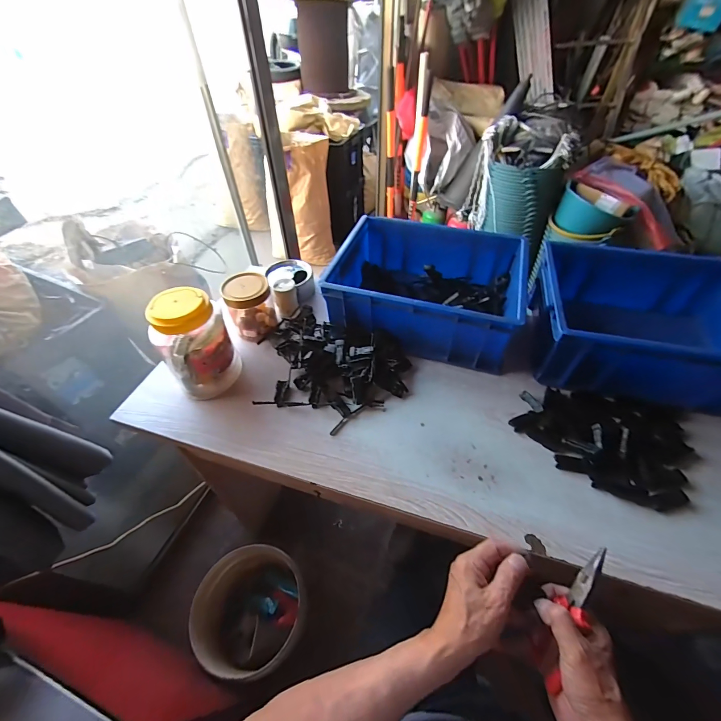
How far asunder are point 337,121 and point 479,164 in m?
0.915

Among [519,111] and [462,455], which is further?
[519,111]

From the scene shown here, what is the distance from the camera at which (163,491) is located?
1204 mm

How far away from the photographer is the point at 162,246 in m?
1.158

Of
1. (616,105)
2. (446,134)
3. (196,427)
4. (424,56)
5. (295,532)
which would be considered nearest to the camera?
(196,427)

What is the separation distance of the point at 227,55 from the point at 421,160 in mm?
1497

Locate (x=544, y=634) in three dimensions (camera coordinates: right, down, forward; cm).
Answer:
(19.6, 29.0, 36.1)

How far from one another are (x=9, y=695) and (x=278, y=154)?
3.812 ft

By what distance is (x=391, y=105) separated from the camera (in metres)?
1.554

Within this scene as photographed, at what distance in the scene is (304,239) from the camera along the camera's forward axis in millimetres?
1940

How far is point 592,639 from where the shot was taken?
34.9 cm

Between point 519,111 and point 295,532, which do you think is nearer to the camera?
point 295,532

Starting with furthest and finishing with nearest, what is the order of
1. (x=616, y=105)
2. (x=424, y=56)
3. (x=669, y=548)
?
(x=616, y=105)
(x=424, y=56)
(x=669, y=548)

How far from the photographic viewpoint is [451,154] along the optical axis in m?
1.598

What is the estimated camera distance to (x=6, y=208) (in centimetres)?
67.4

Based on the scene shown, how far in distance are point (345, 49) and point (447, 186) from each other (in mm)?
1233

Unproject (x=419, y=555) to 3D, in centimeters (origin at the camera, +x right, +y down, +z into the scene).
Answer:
(10.3, 33.9, 59.1)

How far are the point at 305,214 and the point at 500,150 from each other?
1004 millimetres

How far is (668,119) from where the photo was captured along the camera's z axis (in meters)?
1.733

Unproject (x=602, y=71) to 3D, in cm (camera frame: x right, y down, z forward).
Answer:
(125.2, -149.6, 176.3)

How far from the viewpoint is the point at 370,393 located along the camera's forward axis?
56.7cm

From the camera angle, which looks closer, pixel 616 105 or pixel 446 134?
pixel 446 134

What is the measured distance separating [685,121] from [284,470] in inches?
99.11
